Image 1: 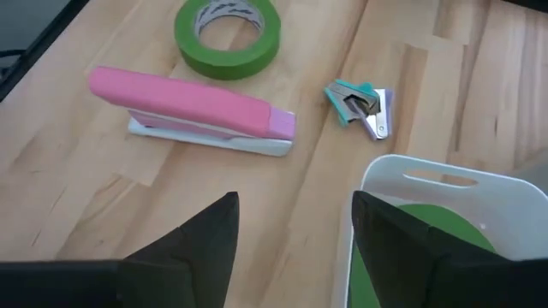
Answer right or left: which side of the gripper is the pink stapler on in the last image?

Left.

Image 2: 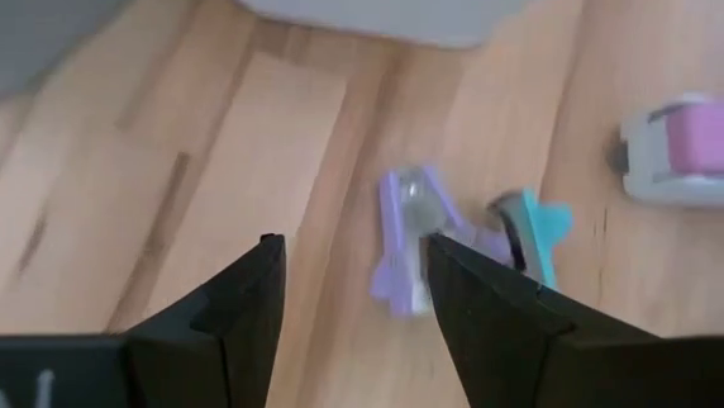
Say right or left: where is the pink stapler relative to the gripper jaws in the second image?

Right.

